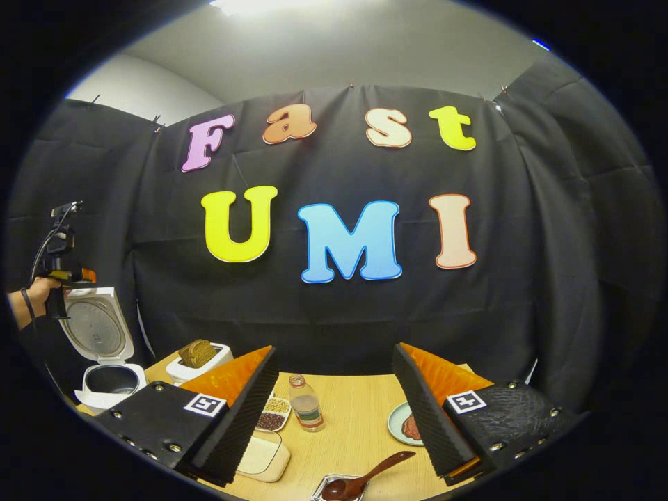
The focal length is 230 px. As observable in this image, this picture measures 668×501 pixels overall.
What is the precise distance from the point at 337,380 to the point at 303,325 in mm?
247

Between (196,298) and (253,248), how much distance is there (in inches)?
14.05

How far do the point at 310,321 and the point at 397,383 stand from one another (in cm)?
37.0

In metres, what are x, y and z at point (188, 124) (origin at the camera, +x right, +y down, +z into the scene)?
(-0.720, -0.713, 0.753)

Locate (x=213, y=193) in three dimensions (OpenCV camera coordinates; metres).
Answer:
(-0.478, -0.258, 0.775)

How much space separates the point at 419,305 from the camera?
0.690 metres

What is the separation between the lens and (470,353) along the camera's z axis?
0.644 meters

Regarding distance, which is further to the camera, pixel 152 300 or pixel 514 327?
pixel 152 300

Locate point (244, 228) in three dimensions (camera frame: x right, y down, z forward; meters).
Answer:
(-0.325, -0.091, 0.766)

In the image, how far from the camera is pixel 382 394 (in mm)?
476

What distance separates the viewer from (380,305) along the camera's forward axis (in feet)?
2.318

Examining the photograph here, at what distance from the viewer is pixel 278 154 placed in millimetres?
772

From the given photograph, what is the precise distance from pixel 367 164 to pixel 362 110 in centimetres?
32.2

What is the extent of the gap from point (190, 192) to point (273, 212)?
417 millimetres

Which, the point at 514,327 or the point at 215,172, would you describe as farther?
the point at 215,172

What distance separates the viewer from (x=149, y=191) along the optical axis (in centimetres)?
72.8

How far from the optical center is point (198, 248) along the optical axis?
0.770 meters

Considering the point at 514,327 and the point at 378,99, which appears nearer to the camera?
the point at 514,327

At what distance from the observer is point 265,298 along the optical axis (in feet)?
2.454

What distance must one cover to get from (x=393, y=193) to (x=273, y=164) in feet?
1.503

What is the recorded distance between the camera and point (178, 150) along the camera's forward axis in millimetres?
755
